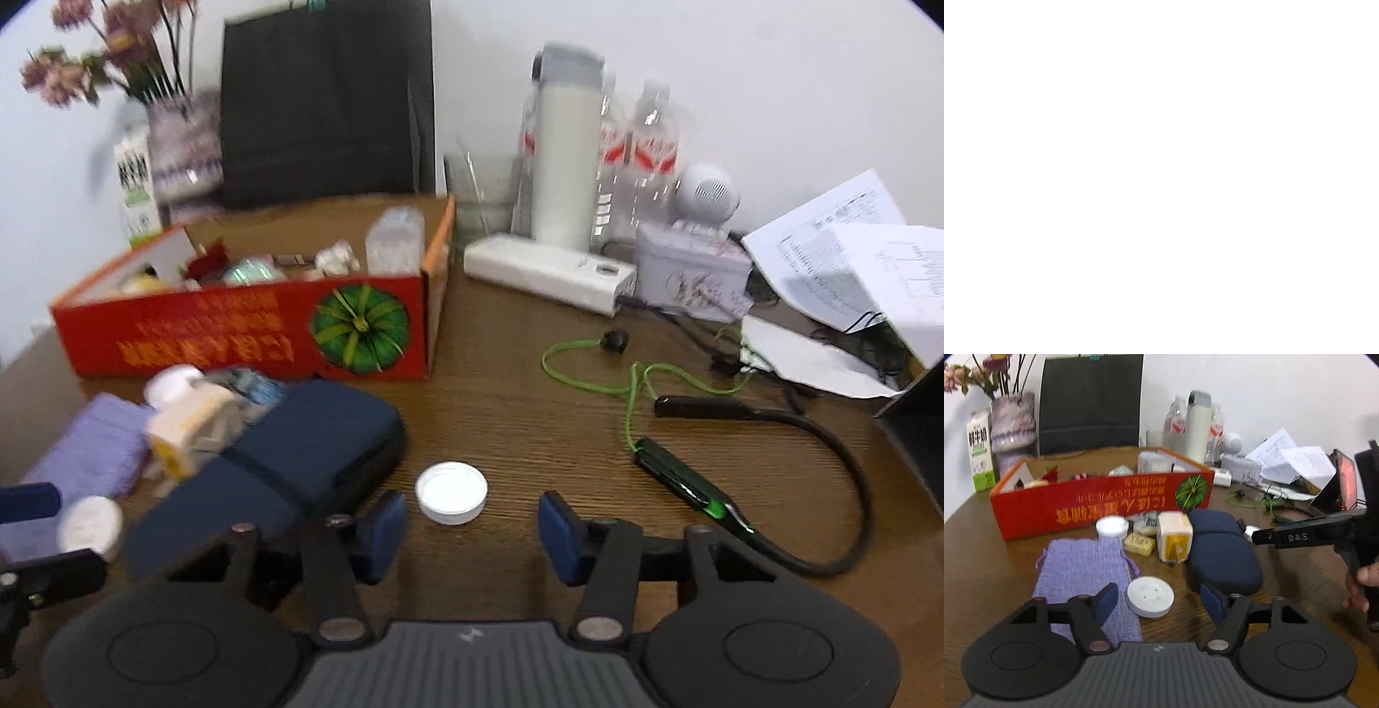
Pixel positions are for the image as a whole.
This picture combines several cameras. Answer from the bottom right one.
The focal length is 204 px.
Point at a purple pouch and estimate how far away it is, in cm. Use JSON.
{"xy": [1080, 566], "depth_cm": 19.3}
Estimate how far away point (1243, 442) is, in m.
0.670
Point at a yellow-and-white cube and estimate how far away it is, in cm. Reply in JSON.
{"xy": [1175, 539], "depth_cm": 20.5}
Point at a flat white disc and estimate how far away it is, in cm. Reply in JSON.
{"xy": [1150, 600], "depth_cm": 16.2}
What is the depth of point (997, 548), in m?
0.209
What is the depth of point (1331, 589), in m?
0.190
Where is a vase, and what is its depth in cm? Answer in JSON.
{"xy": [1013, 427], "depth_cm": 33.6}
